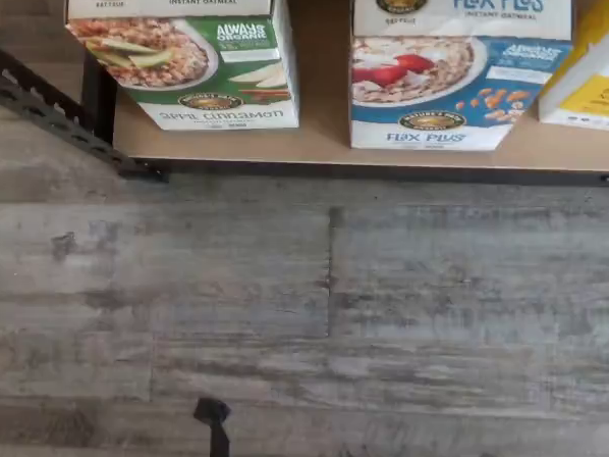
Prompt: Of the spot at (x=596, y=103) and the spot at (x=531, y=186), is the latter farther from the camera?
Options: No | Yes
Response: Yes

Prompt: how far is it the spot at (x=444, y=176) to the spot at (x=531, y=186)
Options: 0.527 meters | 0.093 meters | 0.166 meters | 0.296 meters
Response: 0.093 meters

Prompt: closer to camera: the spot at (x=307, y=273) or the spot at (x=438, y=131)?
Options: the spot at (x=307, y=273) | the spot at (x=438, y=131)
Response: the spot at (x=438, y=131)

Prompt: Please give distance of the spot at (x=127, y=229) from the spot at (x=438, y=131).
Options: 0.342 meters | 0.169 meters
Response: 0.342 meters

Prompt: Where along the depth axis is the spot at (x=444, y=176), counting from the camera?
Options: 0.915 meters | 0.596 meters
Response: 0.596 meters

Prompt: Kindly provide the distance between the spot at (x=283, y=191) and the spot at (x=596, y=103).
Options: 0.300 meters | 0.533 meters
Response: 0.300 meters

